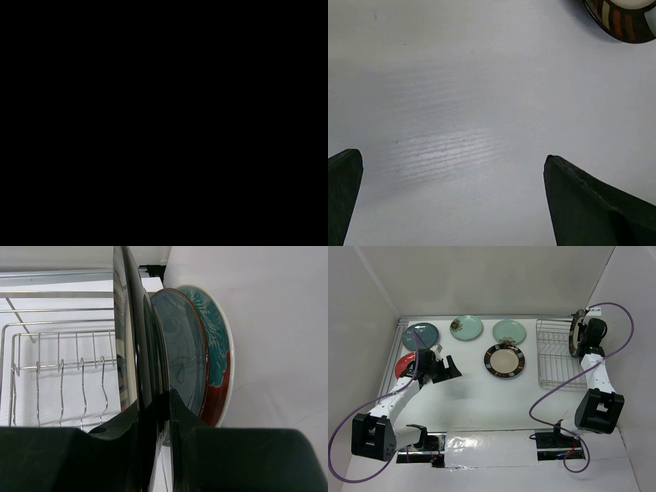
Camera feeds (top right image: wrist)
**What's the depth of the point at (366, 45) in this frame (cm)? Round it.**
It's 22 centimetres away.

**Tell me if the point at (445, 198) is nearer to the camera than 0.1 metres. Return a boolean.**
false

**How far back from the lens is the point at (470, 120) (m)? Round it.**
The depth is 0.28 metres.

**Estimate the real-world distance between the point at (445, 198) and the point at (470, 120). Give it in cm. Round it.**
Close to 7 centimetres.

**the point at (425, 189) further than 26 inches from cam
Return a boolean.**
false

